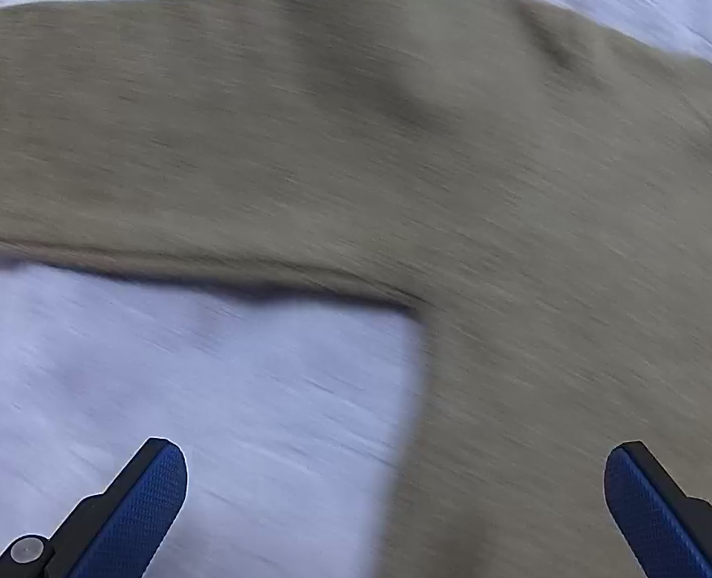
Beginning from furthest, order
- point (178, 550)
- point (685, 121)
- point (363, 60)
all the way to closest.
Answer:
point (685, 121) > point (363, 60) > point (178, 550)

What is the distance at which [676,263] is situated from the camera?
21.8 centimetres

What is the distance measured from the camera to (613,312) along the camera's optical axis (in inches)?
8.06

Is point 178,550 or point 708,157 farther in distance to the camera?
point 708,157

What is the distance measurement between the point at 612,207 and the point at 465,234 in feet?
0.272

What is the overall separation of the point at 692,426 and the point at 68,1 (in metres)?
0.379

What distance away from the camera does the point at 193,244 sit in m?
0.187

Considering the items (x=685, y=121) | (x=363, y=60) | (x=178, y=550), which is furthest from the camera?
(x=685, y=121)

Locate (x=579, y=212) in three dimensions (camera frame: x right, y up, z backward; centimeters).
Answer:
(10.2, 3.5, -21.3)

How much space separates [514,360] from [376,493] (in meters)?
0.075

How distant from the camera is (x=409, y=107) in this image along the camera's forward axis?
0.201m

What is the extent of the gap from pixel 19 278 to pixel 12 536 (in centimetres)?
10.8

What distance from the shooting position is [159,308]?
187 millimetres

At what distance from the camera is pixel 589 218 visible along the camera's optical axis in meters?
0.214

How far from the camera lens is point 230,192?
0.193 meters

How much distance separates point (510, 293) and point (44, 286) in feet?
0.633

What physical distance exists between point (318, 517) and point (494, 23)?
0.242 meters

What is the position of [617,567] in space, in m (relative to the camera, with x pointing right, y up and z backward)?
(0.114, -0.124, -0.177)

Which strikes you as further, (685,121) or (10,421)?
(685,121)

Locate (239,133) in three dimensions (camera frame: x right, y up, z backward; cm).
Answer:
(-4.8, 6.4, -19.7)

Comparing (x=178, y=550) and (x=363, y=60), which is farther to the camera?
(x=363, y=60)

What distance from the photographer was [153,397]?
17.8 cm

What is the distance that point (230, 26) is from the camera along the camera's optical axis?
0.653 feet
